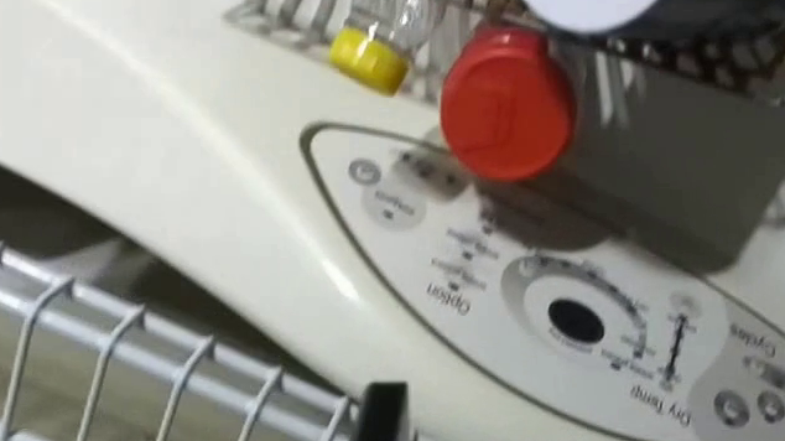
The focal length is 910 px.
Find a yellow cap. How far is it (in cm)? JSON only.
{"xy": [364, 60], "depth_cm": 40.6}
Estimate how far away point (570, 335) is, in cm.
49.2
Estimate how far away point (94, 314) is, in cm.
30.5
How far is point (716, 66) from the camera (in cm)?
44.5
